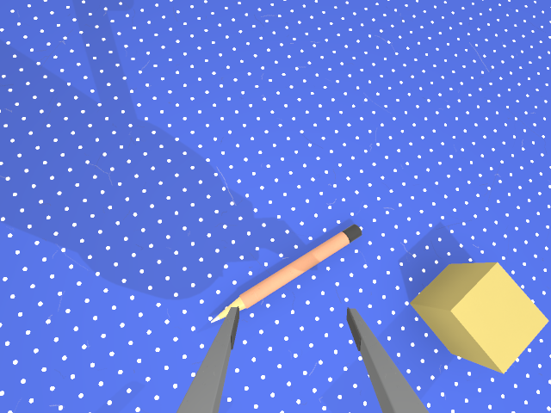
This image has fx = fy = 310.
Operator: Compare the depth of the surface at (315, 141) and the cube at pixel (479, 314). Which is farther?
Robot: The surface at (315, 141) is the more distant one.
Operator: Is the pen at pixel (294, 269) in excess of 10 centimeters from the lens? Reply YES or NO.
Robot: YES.
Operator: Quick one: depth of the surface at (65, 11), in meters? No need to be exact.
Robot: Somewhere near 0.24 meters.
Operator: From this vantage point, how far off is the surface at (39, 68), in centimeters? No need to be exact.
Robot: I'd say 23 centimeters.
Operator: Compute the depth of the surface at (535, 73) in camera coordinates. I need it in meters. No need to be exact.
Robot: The camera is 0.28 meters from the surface at (535, 73).
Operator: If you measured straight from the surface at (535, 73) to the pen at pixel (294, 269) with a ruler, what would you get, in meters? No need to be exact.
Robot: Looks like 0.28 meters.
